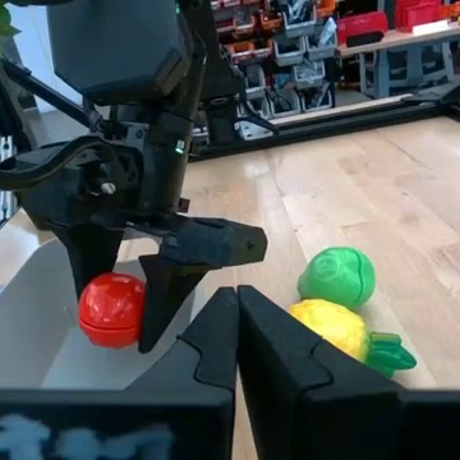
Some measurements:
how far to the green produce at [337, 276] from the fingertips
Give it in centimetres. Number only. 22.3
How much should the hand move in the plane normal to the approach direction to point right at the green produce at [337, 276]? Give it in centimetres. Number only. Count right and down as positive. 9.7, 8.3
